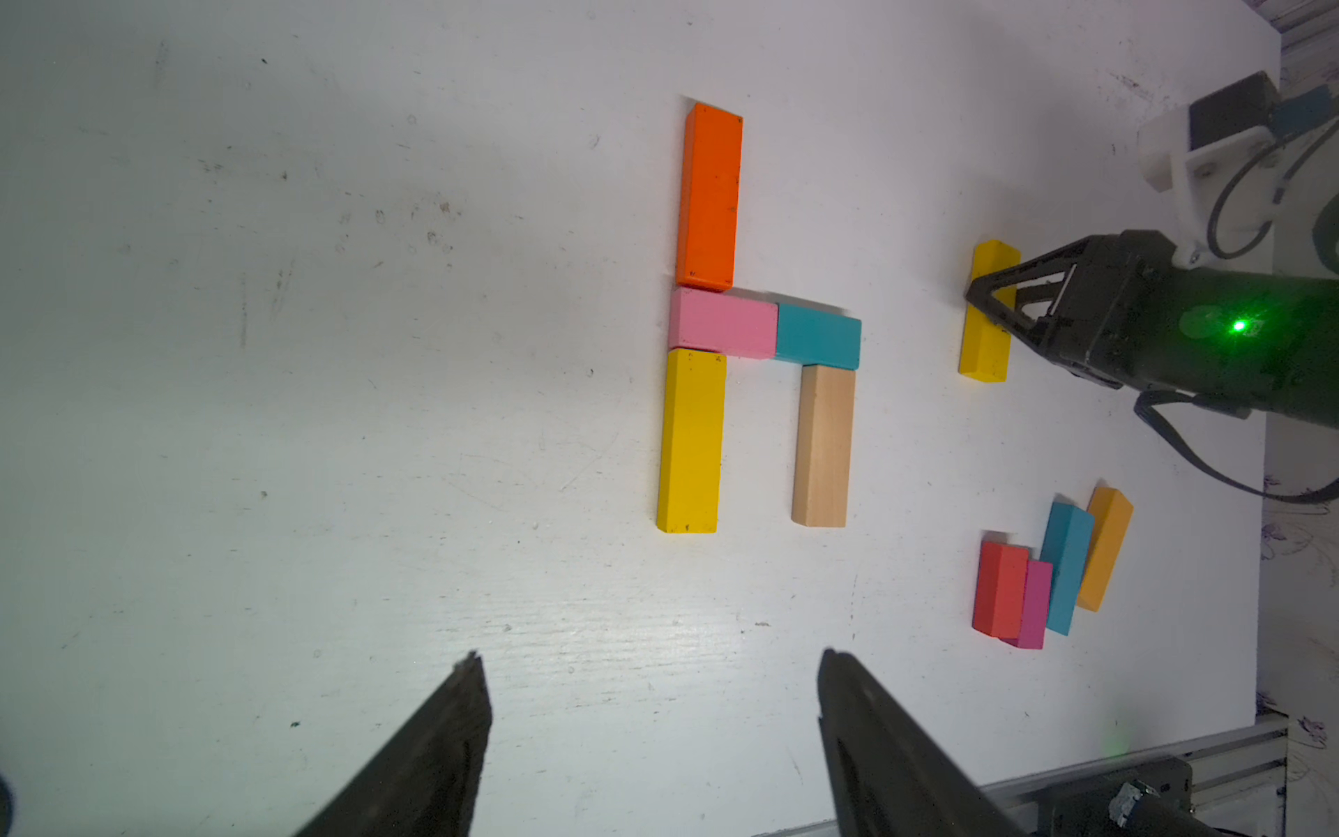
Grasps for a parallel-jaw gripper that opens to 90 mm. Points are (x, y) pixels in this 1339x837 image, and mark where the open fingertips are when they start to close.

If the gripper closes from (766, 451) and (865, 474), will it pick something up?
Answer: Yes

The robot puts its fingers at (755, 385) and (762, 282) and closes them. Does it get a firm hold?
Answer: Yes

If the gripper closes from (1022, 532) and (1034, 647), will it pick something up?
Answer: Yes

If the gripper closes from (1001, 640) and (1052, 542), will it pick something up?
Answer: No

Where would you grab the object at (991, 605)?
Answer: [[1043, 522], [1053, 639]]

